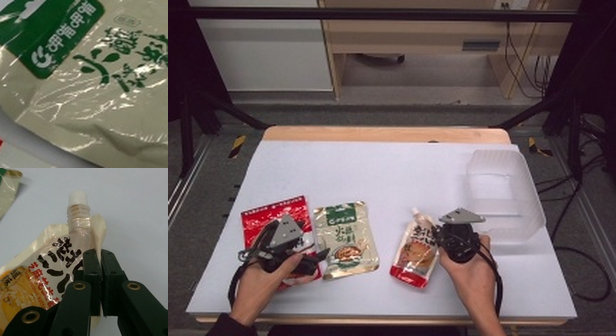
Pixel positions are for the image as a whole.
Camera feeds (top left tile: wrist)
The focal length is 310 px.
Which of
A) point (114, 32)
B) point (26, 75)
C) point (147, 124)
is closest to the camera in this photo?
point (147, 124)

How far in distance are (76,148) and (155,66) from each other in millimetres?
61

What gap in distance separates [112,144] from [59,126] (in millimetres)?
28

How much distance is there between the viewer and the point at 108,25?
7.79 inches

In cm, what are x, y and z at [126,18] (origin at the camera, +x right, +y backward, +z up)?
(2.7, -20.0, 4.2)

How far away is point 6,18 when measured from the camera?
7.19 inches

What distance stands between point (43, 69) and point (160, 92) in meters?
0.065

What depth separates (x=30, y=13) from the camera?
188mm

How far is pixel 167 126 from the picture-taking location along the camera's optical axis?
0.143 meters

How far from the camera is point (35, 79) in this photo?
0.172 meters

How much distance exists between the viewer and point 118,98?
161 millimetres

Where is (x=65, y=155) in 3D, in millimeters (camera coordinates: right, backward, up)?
(-10, -158, -36)

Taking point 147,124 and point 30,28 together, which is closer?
point 147,124

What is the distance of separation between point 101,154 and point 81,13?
0.095 m

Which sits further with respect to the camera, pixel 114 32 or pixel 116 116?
pixel 114 32

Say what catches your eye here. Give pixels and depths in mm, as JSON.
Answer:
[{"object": "green pouch", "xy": [128, 82], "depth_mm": 167}]

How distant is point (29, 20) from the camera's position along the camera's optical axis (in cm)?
18.5

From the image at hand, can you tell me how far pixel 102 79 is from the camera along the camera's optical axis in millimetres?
172
